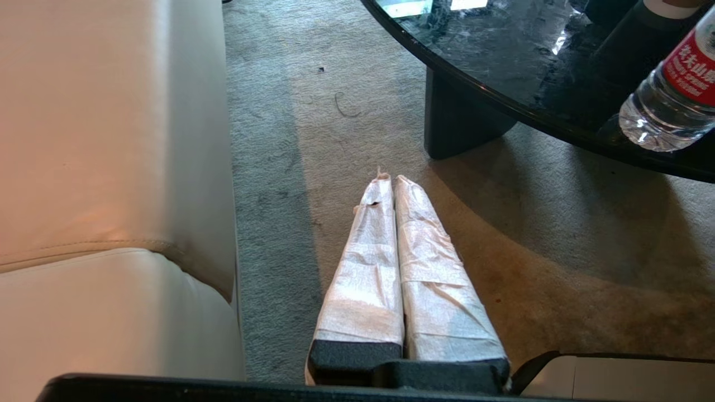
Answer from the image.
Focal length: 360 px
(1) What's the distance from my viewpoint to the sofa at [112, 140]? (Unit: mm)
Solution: 363
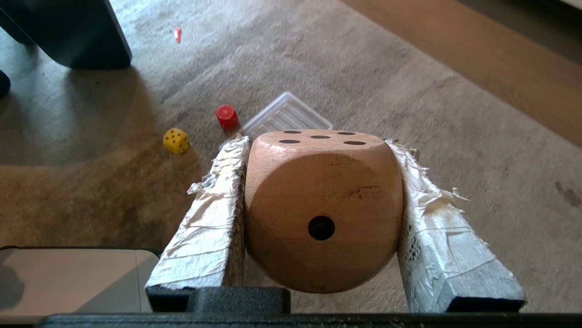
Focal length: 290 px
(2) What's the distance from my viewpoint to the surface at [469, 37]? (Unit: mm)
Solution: 1020
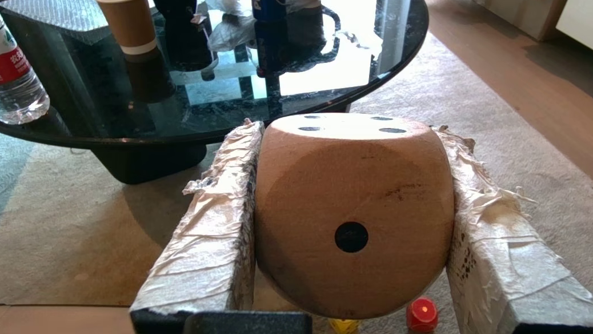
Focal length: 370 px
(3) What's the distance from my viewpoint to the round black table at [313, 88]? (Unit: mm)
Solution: 553
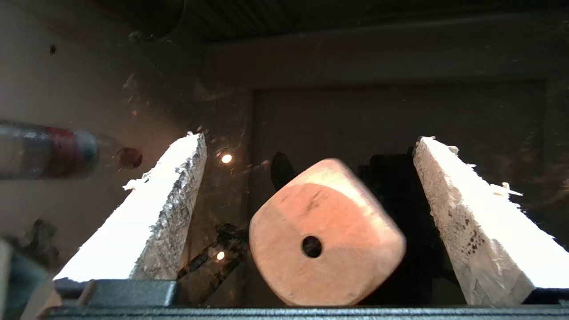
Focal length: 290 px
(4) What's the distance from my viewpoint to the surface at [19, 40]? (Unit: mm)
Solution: 284
